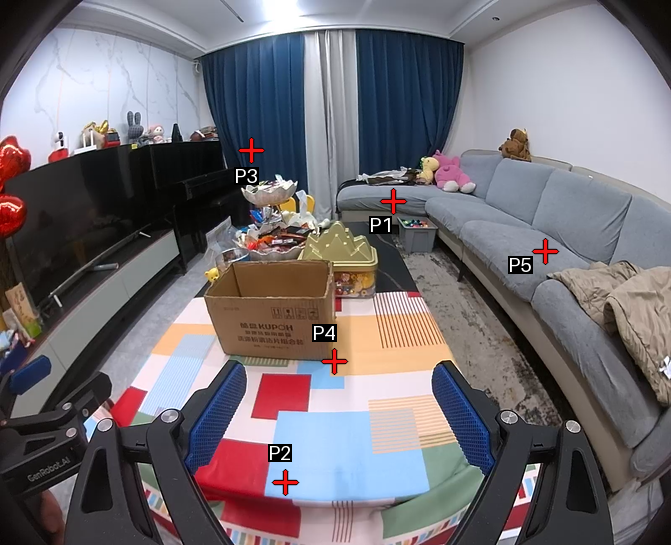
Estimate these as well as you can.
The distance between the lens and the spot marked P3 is 2.47m.
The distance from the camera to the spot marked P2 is 0.28m.
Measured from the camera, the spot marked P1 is 2.01m away.
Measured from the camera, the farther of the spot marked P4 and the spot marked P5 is the spot marked P5.
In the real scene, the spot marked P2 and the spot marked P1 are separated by 2.06m, point to point.
